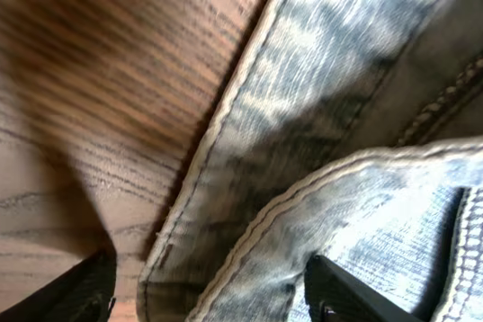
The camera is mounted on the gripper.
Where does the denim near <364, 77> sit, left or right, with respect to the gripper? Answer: Right.
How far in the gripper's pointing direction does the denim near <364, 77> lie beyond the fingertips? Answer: 0.007 metres.
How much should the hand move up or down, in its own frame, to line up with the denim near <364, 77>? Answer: Up: 0.059 metres.
